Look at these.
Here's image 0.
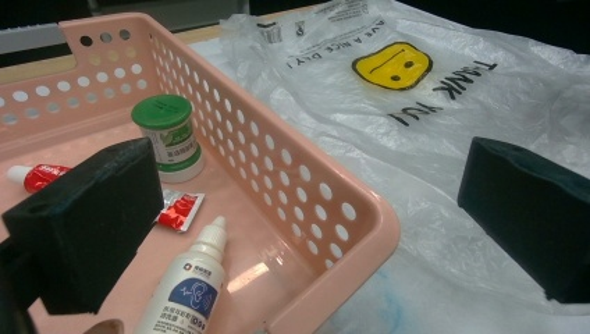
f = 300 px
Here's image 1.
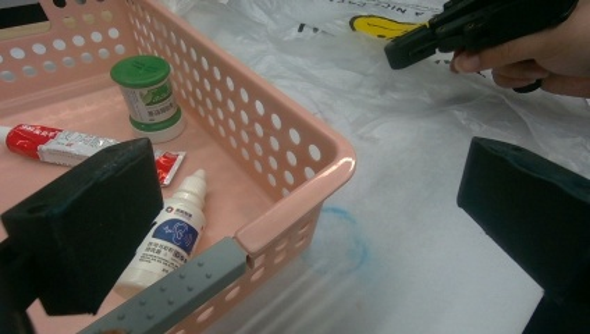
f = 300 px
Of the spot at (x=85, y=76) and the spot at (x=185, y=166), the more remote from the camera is the spot at (x=85, y=76).
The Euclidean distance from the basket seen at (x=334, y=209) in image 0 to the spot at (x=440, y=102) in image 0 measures 25.0 cm.
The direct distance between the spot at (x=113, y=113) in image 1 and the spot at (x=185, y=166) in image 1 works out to 9.5 cm.
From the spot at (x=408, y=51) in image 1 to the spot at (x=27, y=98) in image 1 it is 33.6 cm.
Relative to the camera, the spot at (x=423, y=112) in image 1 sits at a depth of 29.3 cm.
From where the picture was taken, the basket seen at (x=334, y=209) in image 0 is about 14.4 cm away.
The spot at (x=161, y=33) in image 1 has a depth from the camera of 23.4 cm.
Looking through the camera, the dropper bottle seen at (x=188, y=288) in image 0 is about 14.5 cm away.
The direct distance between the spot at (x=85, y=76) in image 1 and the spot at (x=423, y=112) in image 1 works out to 32.7 cm.
